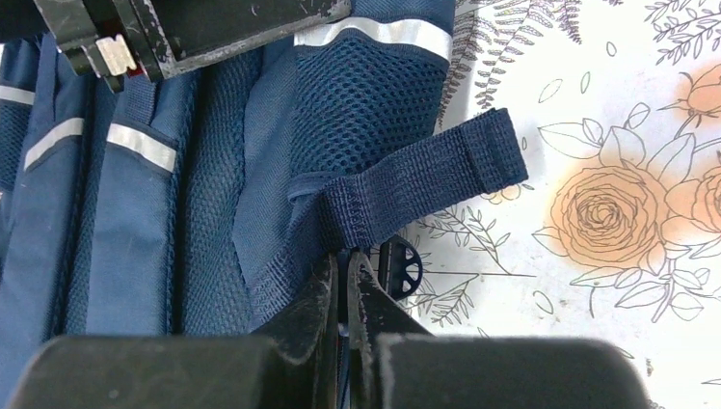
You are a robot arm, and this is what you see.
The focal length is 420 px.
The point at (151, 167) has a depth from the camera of 19.8 centimetres.
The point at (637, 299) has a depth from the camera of 16.1 centimetres.
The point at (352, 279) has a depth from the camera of 11.5 centimetres.
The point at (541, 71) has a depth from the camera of 18.6 centimetres.
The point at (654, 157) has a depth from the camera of 16.2 centimetres.
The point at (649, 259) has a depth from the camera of 16.1 centimetres.
